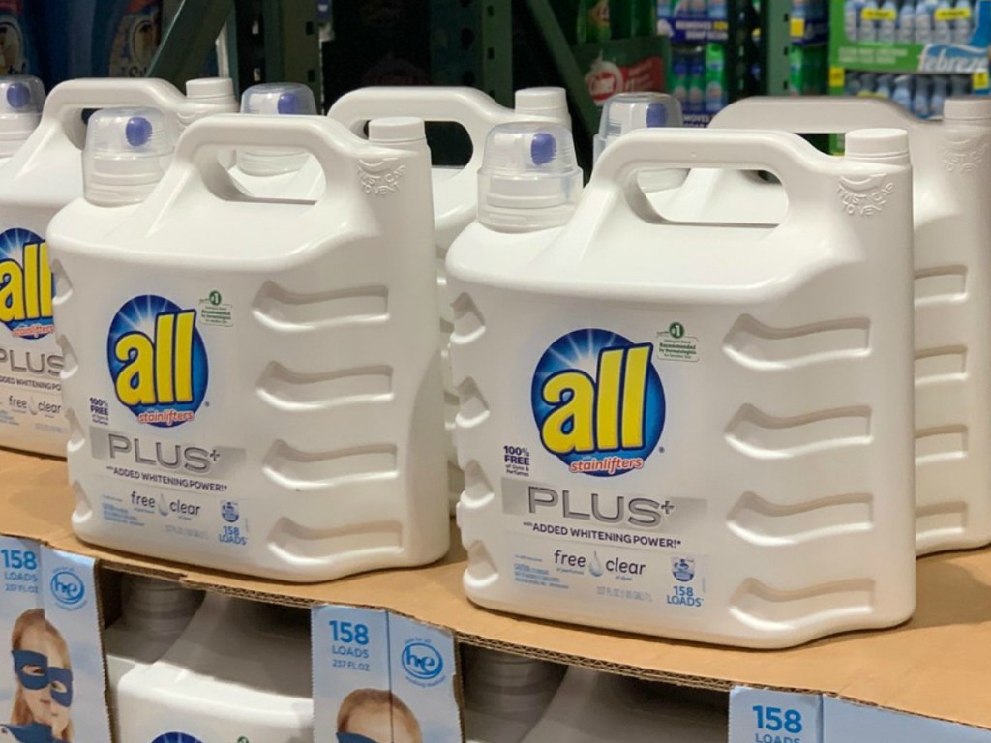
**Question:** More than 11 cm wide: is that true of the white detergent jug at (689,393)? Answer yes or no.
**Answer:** Yes

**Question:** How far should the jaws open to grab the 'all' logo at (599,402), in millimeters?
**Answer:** 88

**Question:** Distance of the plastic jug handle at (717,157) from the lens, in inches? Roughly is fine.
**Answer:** 57

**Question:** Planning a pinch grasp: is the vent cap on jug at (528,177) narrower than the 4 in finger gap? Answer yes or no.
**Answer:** Yes

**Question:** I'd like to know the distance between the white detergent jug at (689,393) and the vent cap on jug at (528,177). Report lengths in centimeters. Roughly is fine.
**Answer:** 18

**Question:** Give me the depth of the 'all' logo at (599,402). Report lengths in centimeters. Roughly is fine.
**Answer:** 145

